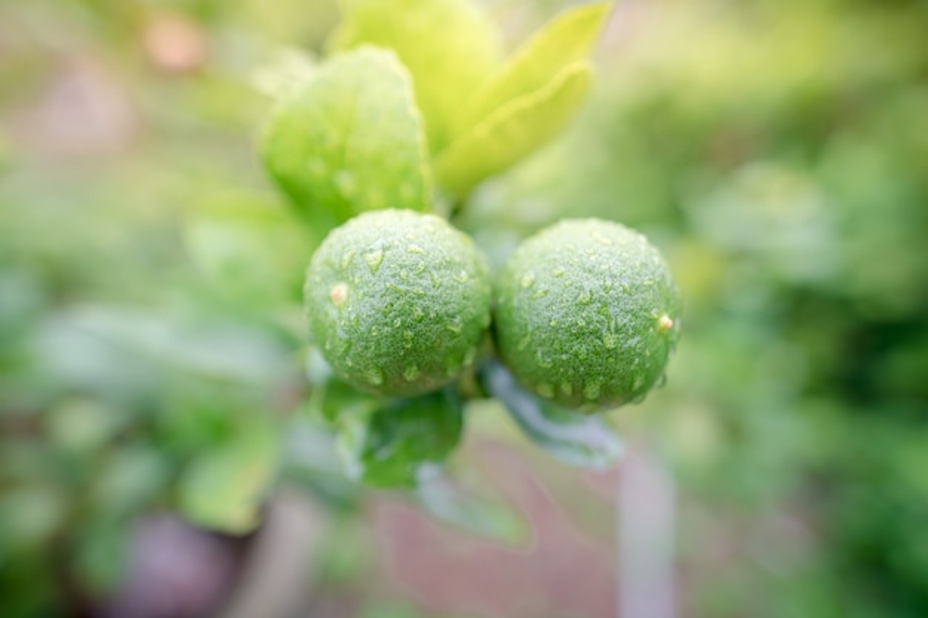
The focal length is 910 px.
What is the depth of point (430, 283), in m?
0.182
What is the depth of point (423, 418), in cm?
22.1
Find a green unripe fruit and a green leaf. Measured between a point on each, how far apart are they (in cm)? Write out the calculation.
Green unripe fruit: at (586, 314), depth ≈ 18.2 cm
Green leaf: at (349, 140), depth ≈ 20.6 cm
Gap in the image plane ≈ 6.4 cm
Depth gap = 20.6 − 18.2 = 2.4 cm
Straight-line distance = √(gap in the image plane² + depth gap²) = √(6.4² + 2.4²) = 6.8 cm
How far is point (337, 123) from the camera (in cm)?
20.6
